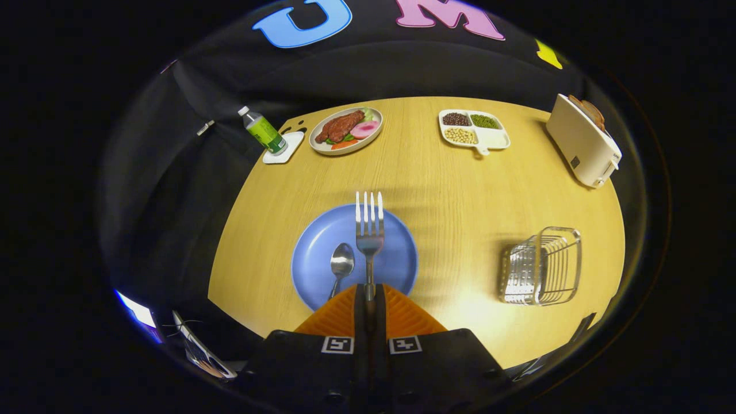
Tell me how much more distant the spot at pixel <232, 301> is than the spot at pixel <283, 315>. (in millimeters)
44 mm
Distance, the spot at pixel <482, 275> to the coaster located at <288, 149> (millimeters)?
604 mm
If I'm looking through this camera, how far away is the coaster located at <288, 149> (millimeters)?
510 mm
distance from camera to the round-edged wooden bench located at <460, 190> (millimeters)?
299 mm
